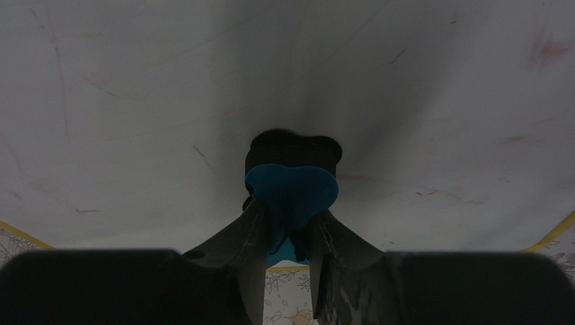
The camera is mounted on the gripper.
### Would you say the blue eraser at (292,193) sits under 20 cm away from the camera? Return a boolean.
True

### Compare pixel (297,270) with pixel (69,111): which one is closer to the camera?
Pixel (69,111).

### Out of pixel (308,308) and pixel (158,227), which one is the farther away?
Pixel (308,308).

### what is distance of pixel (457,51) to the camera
Roughly 9.9 cm.

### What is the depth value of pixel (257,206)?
Roughly 12.2 cm.

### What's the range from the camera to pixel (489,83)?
Roughly 10.8 cm.

